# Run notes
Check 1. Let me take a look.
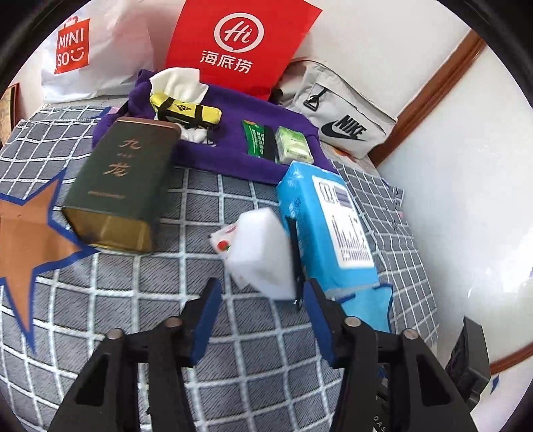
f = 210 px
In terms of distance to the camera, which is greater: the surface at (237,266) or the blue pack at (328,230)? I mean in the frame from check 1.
The more distant is the blue pack at (328,230).
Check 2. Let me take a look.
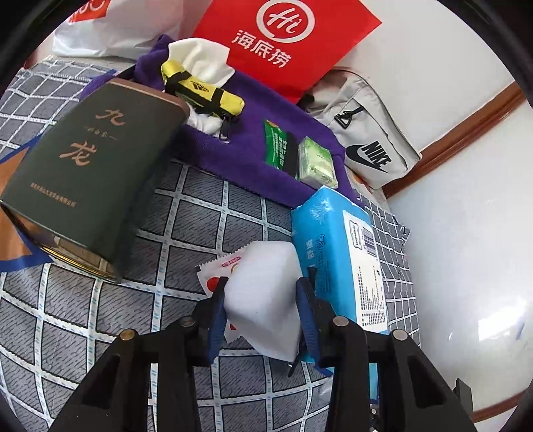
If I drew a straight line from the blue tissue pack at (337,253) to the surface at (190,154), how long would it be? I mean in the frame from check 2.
It's about 14.8 cm.
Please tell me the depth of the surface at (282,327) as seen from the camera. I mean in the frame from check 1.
Somewhere near 18.4 cm.
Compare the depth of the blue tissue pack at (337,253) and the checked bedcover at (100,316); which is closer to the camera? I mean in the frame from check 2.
Closer: the checked bedcover
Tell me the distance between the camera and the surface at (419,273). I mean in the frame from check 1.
Its depth is about 37.0 cm.
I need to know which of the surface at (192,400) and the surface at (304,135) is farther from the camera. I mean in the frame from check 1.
The surface at (304,135) is the farther one.
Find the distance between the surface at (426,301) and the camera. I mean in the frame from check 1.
Roughly 32.9 cm from the viewpoint.
